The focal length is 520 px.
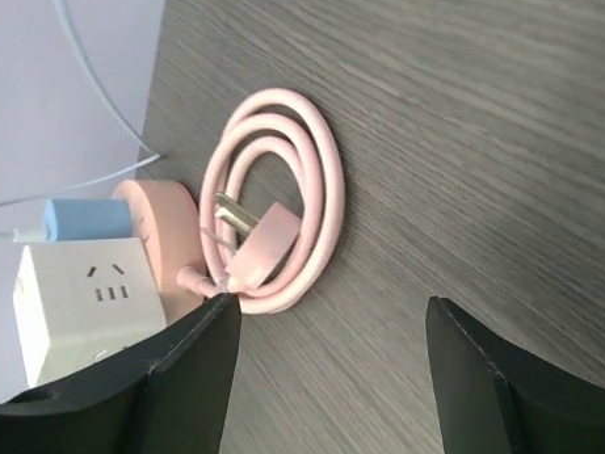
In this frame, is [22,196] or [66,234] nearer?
[66,234]

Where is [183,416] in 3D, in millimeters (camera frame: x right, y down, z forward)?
(-23, 36, 99)

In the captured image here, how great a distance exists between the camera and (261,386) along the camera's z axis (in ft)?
0.835

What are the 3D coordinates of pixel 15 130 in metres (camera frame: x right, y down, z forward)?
(-0.200, -0.067, 0.374)

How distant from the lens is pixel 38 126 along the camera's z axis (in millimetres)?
379

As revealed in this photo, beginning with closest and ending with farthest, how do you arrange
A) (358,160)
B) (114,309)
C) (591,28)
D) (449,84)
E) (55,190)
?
(591,28), (449,84), (358,160), (114,309), (55,190)

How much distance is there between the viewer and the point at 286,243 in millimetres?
206

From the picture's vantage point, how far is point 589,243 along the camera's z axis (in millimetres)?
125

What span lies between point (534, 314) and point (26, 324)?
0.849 feet

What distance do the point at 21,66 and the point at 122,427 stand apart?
1.155 ft

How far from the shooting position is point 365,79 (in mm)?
190

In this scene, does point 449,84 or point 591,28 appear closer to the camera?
point 591,28

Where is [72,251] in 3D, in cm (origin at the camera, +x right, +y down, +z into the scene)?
(-12.1, 1.3, 27.9)

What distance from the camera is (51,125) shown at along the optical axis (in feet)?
1.256

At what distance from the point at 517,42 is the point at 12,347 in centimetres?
47.6

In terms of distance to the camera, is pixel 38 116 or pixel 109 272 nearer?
pixel 109 272

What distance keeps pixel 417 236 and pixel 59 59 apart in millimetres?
304

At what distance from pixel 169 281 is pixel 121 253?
32 millimetres

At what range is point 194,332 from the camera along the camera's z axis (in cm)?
11.0

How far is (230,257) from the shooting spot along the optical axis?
0.862 ft

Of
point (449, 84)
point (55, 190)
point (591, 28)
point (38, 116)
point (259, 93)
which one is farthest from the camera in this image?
point (55, 190)

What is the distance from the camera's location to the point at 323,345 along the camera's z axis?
8.45 inches

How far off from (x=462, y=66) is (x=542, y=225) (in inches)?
2.17
